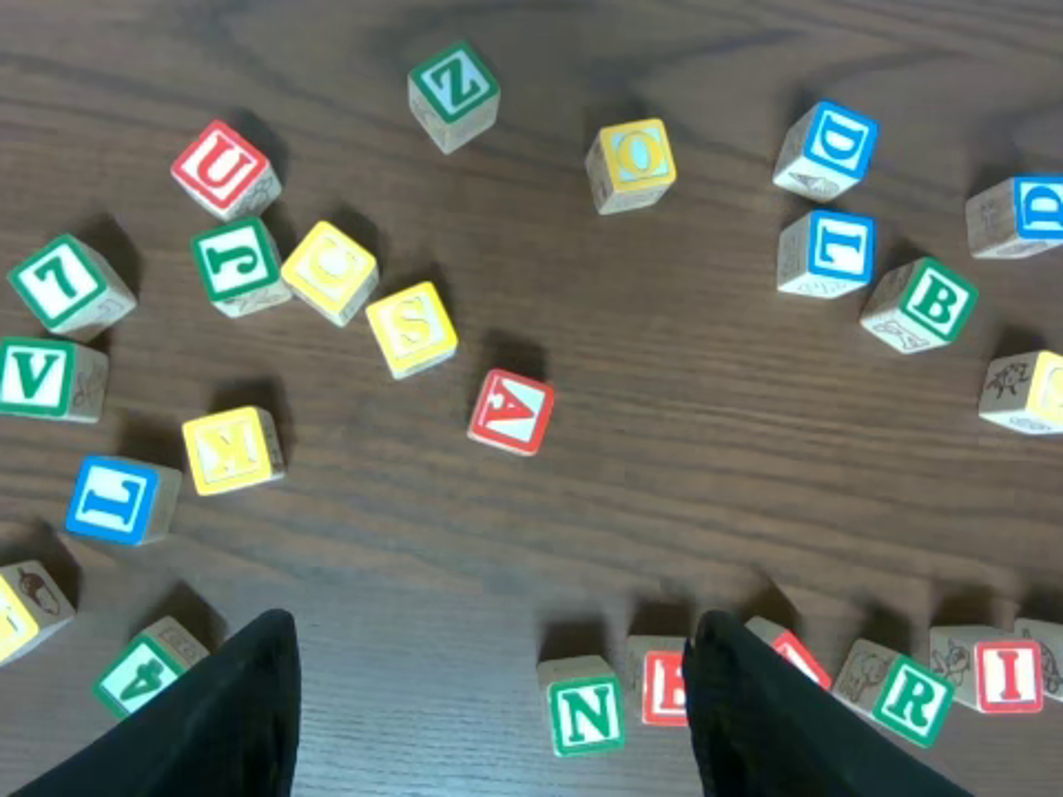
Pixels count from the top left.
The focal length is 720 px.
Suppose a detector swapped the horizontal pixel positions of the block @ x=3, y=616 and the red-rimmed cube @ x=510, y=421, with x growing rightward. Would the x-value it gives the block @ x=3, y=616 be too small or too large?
Too large.
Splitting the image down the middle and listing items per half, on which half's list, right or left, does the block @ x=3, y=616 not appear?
Right.
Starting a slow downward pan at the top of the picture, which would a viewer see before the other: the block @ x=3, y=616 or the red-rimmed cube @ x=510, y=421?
The red-rimmed cube.
